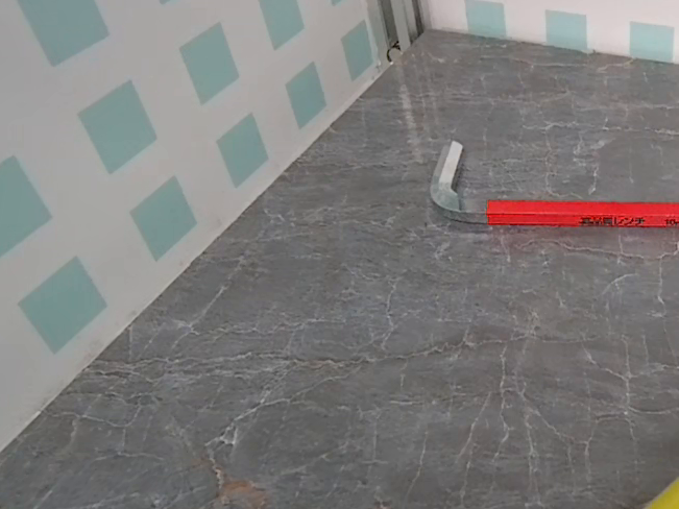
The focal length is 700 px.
the desk near (350, 418) camera depth - 0.262 metres
camera depth of pixel (243, 108) - 0.435 metres
lens-to-pixel (503, 280) distance - 0.290 metres
depth reading for pixel (387, 293) - 0.302 metres
pixel (63, 162) distance from viewpoint - 0.360 metres
camera range to pixel (530, 51) - 0.424 metres
depth diff pixel (141, 11) - pixel (520, 459) - 0.146 metres
